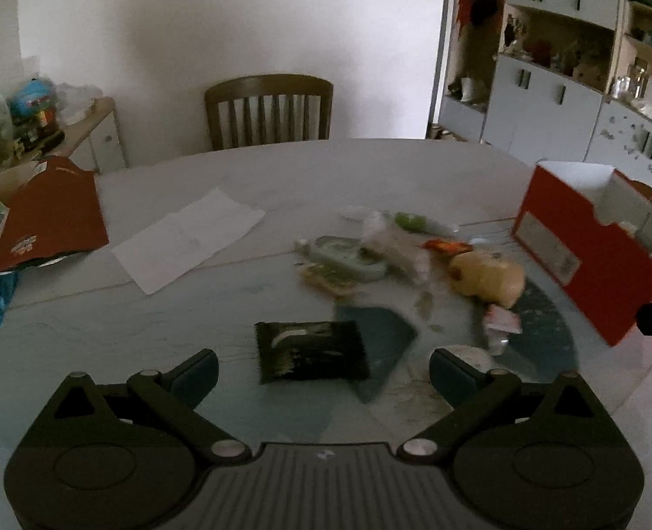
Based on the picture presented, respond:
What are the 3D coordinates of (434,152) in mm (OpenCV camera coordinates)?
(207, -215, 576)

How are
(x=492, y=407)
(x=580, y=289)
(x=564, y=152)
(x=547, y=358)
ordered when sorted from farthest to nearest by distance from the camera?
(x=564, y=152)
(x=580, y=289)
(x=547, y=358)
(x=492, y=407)

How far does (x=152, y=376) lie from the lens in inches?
3.66

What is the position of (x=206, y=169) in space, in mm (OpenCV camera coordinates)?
(-189, -152, 481)

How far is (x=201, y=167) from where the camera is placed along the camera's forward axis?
487 millimetres

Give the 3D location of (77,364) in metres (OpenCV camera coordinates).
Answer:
(-0.221, 0.087, 0.220)

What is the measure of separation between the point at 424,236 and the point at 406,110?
3.774ft

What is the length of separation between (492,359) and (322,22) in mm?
1198

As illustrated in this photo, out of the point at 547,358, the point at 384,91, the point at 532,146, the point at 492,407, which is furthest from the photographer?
the point at 532,146

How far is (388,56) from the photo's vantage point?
3.613 ft

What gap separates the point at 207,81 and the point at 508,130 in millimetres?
2226

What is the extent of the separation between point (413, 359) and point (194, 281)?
214mm

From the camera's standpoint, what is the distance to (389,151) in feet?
1.828

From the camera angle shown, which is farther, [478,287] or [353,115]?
[353,115]

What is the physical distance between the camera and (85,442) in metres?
0.049

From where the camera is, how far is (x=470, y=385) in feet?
0.331

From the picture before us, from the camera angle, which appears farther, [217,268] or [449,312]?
[217,268]

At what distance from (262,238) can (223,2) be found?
100.1 cm

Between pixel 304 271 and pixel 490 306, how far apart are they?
0.572 feet

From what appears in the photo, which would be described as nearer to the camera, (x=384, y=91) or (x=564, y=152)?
(x=384, y=91)

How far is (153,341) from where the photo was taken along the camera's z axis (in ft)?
0.813

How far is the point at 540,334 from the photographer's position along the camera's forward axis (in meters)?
0.266

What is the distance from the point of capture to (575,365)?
23.7 centimetres
